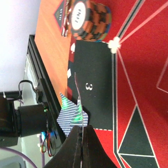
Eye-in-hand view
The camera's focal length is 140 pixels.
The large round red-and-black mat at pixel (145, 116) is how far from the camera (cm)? 11 cm
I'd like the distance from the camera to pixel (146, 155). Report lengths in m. 0.12 m
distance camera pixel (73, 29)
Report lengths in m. 0.15 m
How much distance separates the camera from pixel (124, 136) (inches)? 5 in
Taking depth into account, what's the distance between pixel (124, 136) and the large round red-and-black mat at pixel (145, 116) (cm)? 3 cm
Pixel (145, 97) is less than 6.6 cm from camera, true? no
